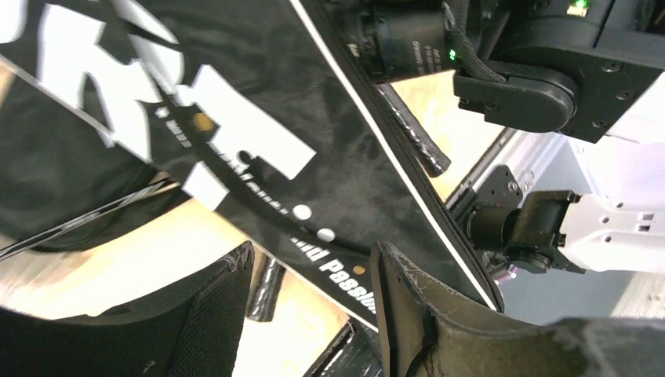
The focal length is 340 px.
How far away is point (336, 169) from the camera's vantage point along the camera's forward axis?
0.217m

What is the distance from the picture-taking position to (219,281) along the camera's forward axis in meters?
0.103

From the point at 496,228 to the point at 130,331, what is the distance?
0.434m

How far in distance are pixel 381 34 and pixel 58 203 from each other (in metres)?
0.261

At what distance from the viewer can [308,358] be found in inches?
14.78

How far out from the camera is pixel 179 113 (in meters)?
0.218

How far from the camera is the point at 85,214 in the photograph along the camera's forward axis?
258 mm

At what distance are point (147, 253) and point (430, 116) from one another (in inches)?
14.17

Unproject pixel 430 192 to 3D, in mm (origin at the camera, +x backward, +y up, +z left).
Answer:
(-221, -1, -61)

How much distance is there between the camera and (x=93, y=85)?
218 mm

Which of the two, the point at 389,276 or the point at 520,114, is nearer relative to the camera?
the point at 389,276

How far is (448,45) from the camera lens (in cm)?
18.0

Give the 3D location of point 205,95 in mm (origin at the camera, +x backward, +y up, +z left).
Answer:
(-208, 60, 82)

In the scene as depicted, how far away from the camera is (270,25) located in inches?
7.00

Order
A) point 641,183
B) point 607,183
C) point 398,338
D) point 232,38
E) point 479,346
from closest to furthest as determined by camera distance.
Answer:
point 479,346 < point 398,338 < point 232,38 < point 641,183 < point 607,183

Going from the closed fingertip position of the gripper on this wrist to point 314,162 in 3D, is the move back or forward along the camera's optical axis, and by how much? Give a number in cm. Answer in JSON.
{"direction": "forward", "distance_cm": 6.9}

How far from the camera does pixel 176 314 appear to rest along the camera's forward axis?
75 millimetres

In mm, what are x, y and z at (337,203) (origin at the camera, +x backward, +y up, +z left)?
(-230, -8, 0)

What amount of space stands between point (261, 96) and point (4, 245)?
0.218m

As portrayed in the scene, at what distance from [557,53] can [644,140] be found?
63 millimetres

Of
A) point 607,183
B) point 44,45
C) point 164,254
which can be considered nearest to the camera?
point 44,45

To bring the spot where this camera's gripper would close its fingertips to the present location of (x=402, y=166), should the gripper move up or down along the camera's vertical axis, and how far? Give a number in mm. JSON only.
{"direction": "up", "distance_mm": 40}

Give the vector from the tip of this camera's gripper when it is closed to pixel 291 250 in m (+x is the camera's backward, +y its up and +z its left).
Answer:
(-0.111, -0.020, 0.028)

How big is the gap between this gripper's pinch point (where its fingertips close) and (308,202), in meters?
0.088

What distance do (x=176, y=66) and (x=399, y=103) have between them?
233 mm

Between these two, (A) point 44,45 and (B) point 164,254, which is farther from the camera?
(B) point 164,254

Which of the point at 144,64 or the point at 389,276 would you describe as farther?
the point at 144,64
